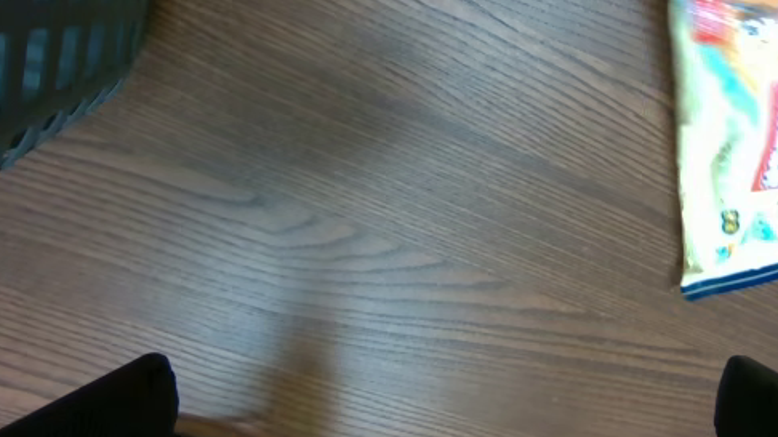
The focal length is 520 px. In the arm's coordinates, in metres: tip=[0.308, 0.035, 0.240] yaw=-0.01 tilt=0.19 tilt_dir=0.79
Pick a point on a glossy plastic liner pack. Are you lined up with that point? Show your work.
Glossy plastic liner pack: at (777, 5)
Where the gripper would land: (386, 129)
Gap right in the image: about 0.251 m
Gap up in the image: about 0.080 m
Image right, in the arm's axes = (cos(yaw), sin(yaw)) = (cos(-0.01), sin(-0.01)) = (1.000, -0.010)
Image up, in the arm's axes = (-sin(yaw), cos(yaw)) = (0.010, 1.000)
Move = gap right * image right + gap up * image up = 0.251 * (1.000, -0.010) + 0.080 * (0.010, 1.000) = (0.252, 0.077) m
Target = tip + move = (0.308, 0.035) + (0.252, 0.077) = (0.560, 0.112) m
Length of the move = sqrt(0.252^2 + 0.077^2) = 0.264 m
Lined up (within 0.02 m)? 0.264 >= 0.02, so no
